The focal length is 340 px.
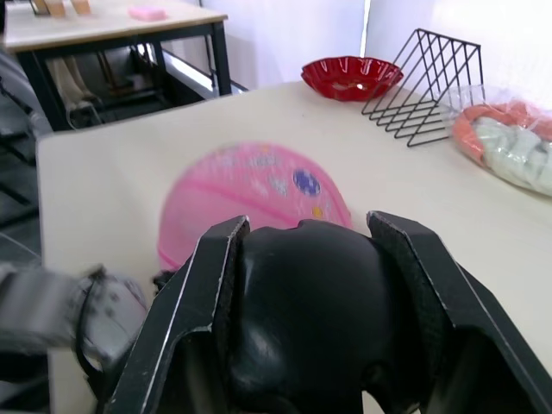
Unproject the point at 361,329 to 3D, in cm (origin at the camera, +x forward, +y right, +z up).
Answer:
(6.2, 1.6, -2.3)

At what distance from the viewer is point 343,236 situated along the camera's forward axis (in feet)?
0.26

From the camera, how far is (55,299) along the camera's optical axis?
265 millimetres

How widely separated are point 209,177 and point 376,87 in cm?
58.1

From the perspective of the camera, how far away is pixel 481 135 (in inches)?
20.80

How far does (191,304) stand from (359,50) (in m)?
1.13

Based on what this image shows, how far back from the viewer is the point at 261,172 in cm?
27.3

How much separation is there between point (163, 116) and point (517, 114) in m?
0.69

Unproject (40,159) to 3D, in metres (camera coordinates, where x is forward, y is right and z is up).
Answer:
(0.636, -0.449, 0.087)

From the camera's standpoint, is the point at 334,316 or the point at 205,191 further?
the point at 205,191

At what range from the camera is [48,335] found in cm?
25.8

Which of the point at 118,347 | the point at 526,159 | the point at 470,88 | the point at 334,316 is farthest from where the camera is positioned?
the point at 470,88

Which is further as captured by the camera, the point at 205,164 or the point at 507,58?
the point at 507,58

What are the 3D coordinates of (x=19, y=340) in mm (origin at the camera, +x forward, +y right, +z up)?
(260, -200, -106)

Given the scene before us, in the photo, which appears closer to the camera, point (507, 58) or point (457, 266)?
point (457, 266)

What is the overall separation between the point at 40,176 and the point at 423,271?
2.252ft

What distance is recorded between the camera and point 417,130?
613 mm

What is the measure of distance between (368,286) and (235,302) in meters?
0.03

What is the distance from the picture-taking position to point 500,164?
19.50 inches

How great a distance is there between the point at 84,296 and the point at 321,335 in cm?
26.0

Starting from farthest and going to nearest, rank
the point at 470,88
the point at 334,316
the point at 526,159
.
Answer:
the point at 470,88
the point at 526,159
the point at 334,316

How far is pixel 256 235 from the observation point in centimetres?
8.2

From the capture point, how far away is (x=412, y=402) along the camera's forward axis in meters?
0.06
